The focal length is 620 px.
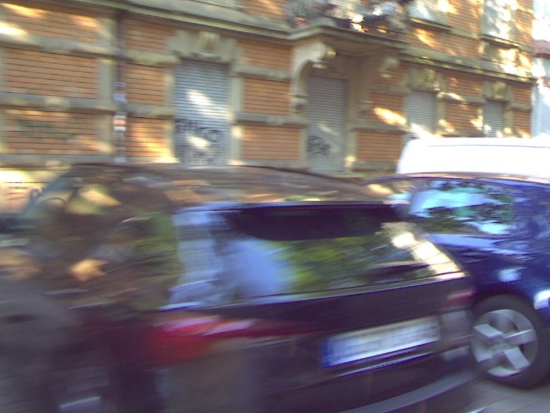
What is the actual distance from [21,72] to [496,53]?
11437mm

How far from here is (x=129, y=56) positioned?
33.1ft

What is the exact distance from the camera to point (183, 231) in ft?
8.48

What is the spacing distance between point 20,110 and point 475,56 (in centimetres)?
1059

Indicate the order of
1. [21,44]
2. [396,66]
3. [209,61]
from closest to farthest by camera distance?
1. [21,44]
2. [209,61]
3. [396,66]

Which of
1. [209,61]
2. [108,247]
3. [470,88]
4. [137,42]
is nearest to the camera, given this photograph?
[108,247]

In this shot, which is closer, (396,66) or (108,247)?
(108,247)

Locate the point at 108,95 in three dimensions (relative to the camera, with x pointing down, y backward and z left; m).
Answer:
(-1.65, -9.93, 2.54)

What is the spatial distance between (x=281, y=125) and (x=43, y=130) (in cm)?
427

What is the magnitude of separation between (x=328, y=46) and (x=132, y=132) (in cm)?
378

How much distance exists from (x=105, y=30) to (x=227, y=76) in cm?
232

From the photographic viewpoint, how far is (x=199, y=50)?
1082cm

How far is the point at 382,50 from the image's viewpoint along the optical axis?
12.3 meters

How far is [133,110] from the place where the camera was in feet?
33.4

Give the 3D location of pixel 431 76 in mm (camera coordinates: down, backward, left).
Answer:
(-2921, -14178, -3677)

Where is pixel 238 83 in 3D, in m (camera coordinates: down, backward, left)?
(-2.15, -11.32, 0.63)

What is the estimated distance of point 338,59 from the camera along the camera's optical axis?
12441 millimetres

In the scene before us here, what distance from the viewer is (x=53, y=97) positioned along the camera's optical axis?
9.39 m

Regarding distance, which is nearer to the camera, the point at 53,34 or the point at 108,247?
the point at 108,247

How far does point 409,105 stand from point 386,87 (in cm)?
106

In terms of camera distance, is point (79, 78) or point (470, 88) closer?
point (79, 78)

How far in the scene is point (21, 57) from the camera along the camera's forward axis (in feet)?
30.2

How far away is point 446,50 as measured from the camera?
14.4 meters
